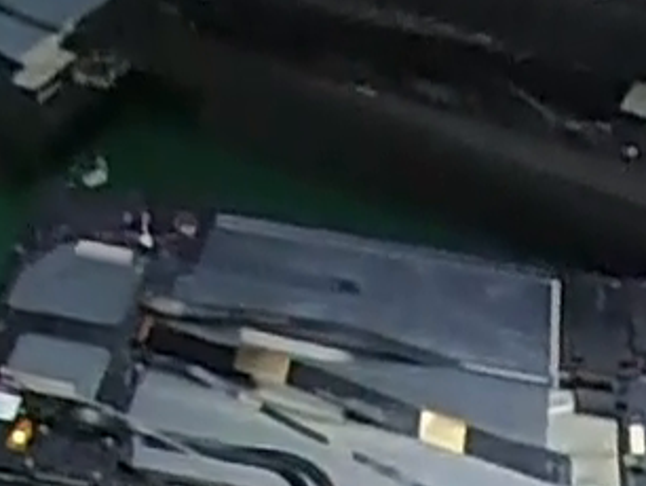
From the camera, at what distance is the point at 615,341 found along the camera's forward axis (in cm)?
49.5

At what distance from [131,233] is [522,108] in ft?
0.526

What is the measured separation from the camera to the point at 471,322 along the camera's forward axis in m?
0.498

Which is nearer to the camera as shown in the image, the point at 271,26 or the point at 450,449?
the point at 450,449

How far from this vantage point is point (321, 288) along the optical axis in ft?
1.641

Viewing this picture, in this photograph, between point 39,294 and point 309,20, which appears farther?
point 309,20

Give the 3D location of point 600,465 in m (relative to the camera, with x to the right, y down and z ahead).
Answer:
(0.088, 0.071, 0.444)

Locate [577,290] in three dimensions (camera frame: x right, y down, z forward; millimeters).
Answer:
(94, 18, 517)

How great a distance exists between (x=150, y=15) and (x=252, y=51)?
7.4 centimetres

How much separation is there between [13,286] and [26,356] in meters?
0.037

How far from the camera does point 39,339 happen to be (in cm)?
46.0

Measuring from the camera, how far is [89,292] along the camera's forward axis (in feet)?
1.572

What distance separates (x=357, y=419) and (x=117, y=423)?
78 millimetres

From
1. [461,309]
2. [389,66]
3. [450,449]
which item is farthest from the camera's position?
[389,66]

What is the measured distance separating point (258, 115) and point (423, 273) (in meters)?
0.108

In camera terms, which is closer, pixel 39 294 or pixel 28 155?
pixel 39 294

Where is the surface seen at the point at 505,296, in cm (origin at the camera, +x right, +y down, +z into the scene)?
(6.7, 2.0, 51.6)

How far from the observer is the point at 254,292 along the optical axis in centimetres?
49.0

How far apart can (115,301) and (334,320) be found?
0.077m

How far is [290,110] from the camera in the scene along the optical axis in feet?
1.878

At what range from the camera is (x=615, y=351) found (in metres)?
0.490

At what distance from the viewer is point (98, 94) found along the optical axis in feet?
1.936

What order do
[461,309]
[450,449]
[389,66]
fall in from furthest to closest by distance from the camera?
[389,66], [461,309], [450,449]
